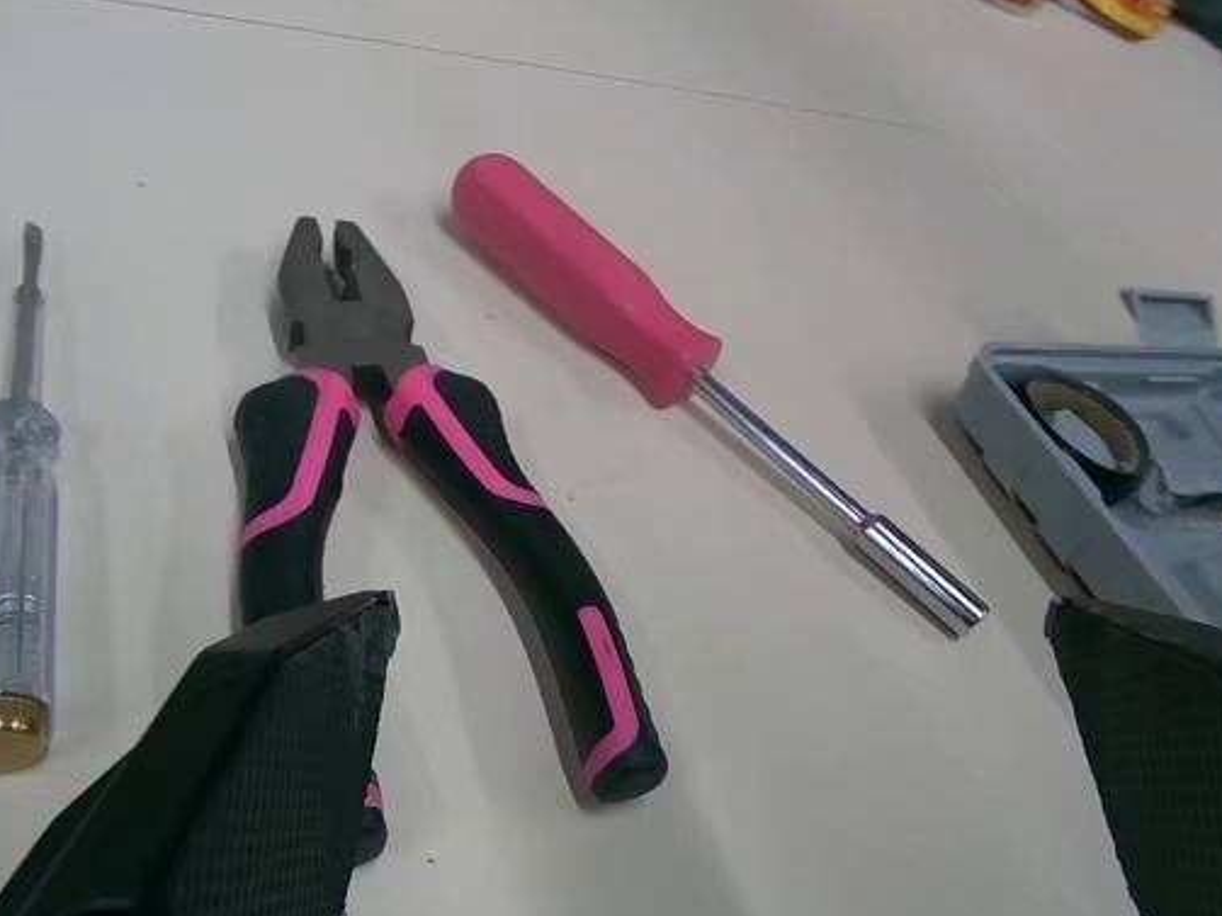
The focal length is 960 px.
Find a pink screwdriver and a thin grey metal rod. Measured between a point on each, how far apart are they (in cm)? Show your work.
Pink screwdriver: pixel (611, 304), depth ≈ 23.5 cm
Thin grey metal rod: pixel (873, 535), depth ≈ 21.6 cm
Difference across the image ≈ 8.2 cm
Depth difference = 23.5 - 21.6 = 1.9 cm
Total distance = √(difference across the image² + depth difference²) = √(8.2² + 1.9²) = 8.4 cm
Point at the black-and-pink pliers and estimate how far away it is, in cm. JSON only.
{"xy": [355, 355], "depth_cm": 19.6}
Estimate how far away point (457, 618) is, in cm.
17.1
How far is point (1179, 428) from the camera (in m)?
0.282
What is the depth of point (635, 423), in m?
0.226
